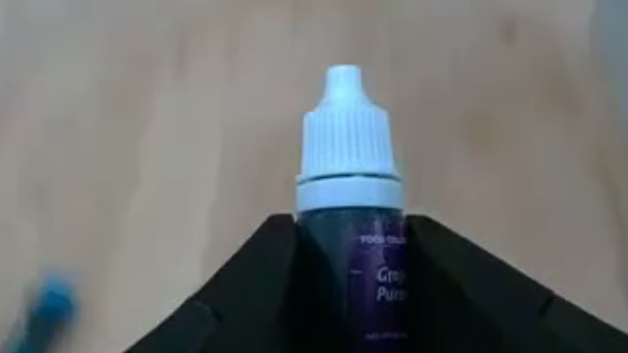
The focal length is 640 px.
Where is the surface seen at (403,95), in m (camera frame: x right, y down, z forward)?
(0.049, -0.045, 0.353)

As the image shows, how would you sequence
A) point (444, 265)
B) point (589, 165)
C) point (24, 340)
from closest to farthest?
point (444, 265) → point (24, 340) → point (589, 165)

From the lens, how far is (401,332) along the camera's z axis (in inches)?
3.76

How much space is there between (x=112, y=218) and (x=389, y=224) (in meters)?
0.26

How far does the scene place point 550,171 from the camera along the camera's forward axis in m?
0.31

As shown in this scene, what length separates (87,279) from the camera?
12.10 inches

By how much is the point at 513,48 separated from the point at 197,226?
0.20 m

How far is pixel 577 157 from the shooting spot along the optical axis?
0.31 metres

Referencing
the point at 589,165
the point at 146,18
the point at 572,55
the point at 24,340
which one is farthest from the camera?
the point at 146,18

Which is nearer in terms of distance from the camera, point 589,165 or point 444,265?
point 444,265

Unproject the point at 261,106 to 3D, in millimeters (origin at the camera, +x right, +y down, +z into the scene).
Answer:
(-30, -40, 362)

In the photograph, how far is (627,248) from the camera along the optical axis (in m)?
0.28

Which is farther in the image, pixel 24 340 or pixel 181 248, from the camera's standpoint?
pixel 181 248

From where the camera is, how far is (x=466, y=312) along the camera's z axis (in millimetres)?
77

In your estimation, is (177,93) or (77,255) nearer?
(77,255)

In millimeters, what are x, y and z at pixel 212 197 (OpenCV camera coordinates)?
(-52, 10, 327)

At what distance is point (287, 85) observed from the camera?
369 millimetres

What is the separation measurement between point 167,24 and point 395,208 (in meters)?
0.35

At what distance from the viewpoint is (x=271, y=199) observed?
0.32 metres

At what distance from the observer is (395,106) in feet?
1.14

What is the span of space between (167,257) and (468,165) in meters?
0.15

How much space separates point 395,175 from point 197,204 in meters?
0.23

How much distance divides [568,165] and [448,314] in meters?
0.25
